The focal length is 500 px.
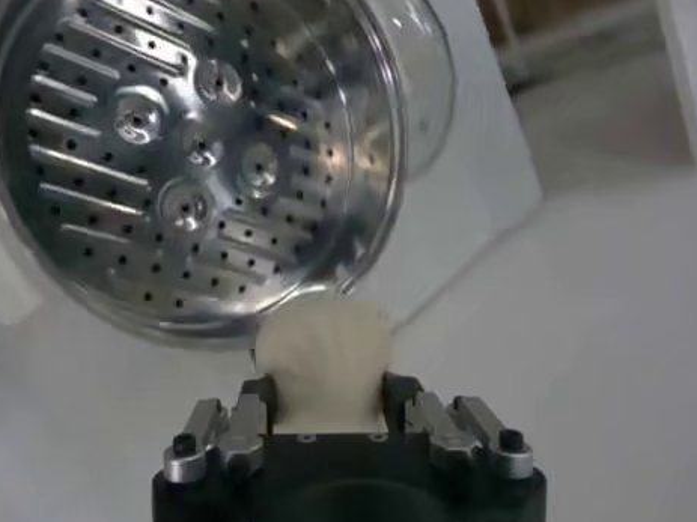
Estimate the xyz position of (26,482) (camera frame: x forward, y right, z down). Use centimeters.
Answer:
(44.1, -30.8, 21.2)

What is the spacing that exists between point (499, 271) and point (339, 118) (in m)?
0.372

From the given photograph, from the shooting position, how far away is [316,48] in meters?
0.434

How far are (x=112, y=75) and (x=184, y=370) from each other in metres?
0.311

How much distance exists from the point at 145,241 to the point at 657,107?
3.353 ft

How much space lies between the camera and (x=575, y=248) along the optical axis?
26.90 inches

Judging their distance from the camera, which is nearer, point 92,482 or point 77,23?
point 77,23

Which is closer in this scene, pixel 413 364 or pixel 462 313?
pixel 413 364

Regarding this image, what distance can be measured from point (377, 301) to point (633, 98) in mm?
826

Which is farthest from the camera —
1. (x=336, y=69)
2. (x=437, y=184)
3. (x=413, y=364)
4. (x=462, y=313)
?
(x=437, y=184)

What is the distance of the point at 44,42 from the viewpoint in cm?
31.9

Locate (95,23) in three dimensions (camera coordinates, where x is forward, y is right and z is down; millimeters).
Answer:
(337, -178, -167)

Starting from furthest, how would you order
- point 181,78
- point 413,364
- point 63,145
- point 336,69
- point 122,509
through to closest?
point 413,364 > point 122,509 > point 336,69 > point 181,78 > point 63,145

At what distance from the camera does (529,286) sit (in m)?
0.652

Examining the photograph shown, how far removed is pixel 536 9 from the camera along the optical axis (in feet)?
5.274

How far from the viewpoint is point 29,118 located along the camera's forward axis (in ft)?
1.036

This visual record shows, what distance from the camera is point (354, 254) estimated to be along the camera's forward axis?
0.404 metres

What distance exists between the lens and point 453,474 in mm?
147

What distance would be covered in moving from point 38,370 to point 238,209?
256mm

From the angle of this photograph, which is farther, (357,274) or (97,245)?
(357,274)

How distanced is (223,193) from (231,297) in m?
0.085

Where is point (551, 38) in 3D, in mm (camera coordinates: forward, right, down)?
(1417, 553, -609)

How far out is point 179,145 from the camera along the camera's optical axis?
37.4 cm
